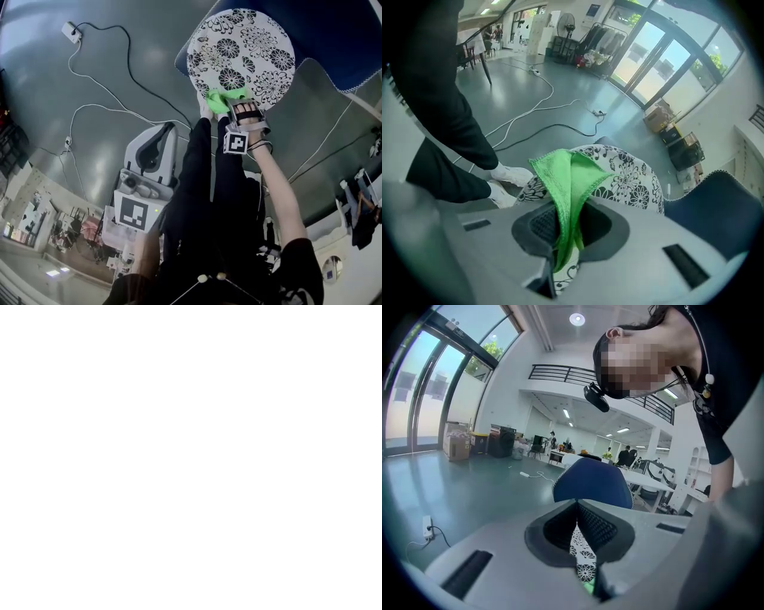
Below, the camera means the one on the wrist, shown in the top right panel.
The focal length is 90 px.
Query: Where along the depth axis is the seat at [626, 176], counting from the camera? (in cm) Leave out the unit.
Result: 19.6
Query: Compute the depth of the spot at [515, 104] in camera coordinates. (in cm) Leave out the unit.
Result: 71.4
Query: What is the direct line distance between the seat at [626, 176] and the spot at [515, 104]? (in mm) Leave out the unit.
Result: 992
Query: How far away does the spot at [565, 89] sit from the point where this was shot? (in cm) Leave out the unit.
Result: 110.7
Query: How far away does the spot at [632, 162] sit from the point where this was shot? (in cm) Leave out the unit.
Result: 20.9
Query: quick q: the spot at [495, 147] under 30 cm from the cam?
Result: nope
